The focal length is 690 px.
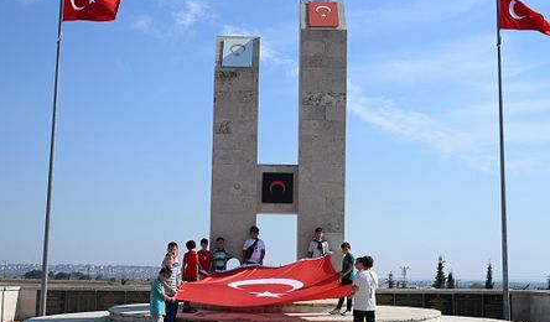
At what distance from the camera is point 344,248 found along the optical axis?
14299mm

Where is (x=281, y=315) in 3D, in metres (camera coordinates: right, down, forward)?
(0.15, 3.38, 14.96)

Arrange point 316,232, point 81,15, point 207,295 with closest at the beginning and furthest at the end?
point 207,295
point 316,232
point 81,15

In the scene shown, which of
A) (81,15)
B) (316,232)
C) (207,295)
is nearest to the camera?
(207,295)

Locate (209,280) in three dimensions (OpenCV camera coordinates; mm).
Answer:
(-1477, 2716, 15535)

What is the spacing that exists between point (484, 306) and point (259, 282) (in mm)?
10470

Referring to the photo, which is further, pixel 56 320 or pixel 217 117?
pixel 217 117

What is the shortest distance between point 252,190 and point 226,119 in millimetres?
2116

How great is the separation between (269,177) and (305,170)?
1054 mm

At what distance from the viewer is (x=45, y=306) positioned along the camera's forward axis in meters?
20.2

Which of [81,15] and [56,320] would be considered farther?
[81,15]

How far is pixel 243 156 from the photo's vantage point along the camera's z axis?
19.1m

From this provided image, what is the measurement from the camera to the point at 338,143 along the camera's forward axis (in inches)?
751

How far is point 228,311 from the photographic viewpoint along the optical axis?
15.4m

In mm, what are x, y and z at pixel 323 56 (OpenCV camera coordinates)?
(1377, -2943, 19383)

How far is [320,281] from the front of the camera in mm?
14531

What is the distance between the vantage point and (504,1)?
23.0 m

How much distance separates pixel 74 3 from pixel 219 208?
865cm

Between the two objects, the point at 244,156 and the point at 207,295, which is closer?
the point at 207,295

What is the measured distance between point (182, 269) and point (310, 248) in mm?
3713

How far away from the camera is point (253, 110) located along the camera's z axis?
19.3 meters

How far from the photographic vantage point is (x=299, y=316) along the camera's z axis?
14.7m

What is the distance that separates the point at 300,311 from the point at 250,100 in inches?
259
